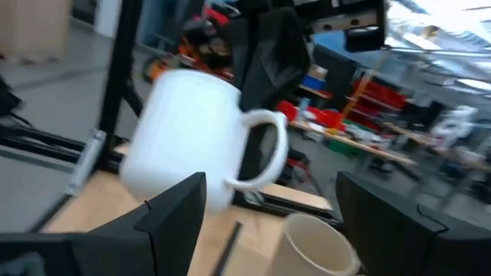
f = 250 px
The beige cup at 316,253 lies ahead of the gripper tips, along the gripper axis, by 12.3 centimeters.
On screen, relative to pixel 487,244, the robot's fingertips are higher.
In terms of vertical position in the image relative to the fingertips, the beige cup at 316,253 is further down.
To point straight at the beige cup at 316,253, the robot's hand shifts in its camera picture down.
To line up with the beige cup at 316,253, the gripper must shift right.
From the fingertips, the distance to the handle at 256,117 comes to 7.5 centimeters.
